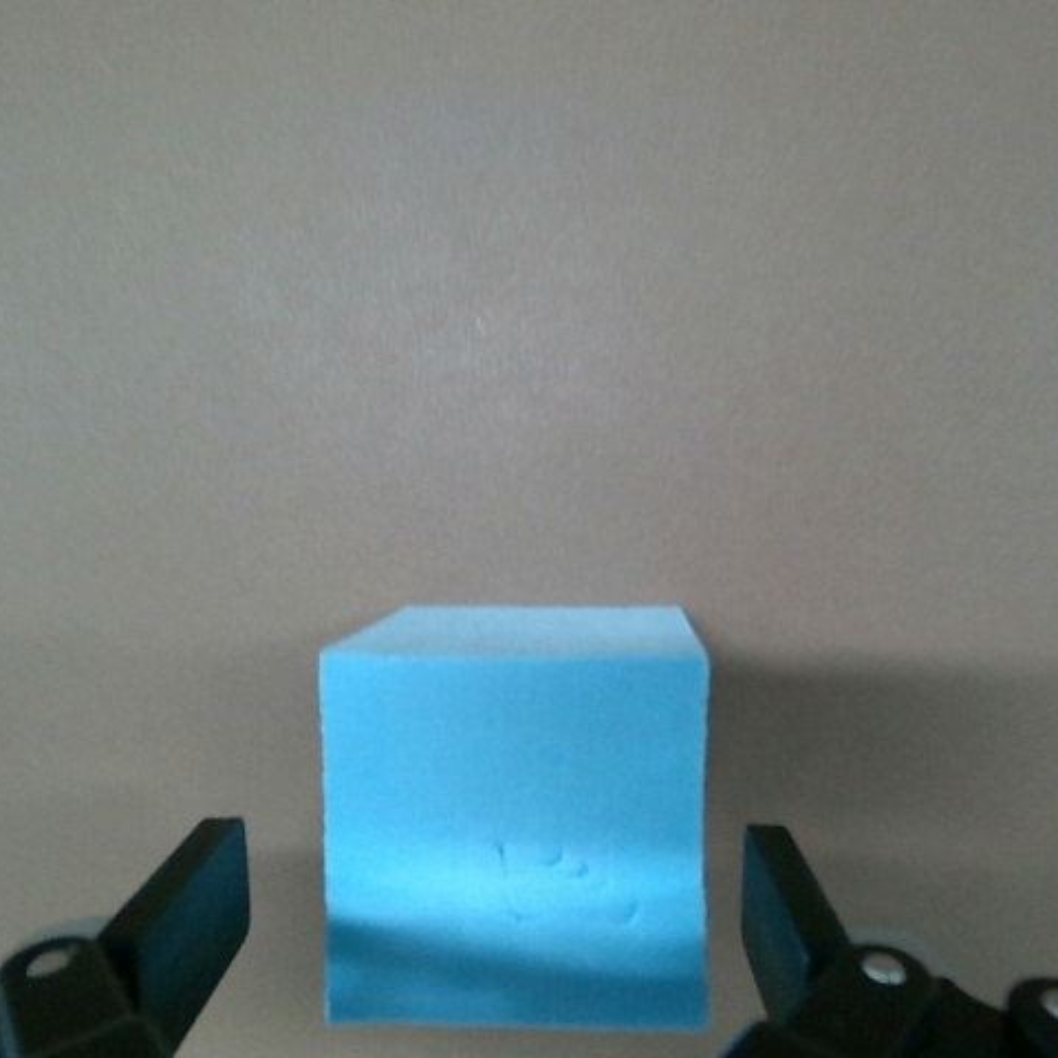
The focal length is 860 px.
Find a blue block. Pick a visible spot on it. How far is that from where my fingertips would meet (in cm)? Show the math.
Where the fingertips would meet: pixel (502, 843), depth ≈ 16.4 cm
Blue block: pixel (516, 748), depth ≈ 12.7 cm
Forward = object depth - fingertip depth = 12.7 - 16.4 = -3.7 cm
Right of the fingertips ≈ 0.5 cm
Down from the fingertips ≈ -2.8 cm
Straight-line distance = √(forward² + right² + down²) = √((-3.7)² + 0.5² + (-2.8)²) = 4.7 cm
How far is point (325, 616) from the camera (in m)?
0.19
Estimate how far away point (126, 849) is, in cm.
19.4
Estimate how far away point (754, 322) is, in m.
0.18
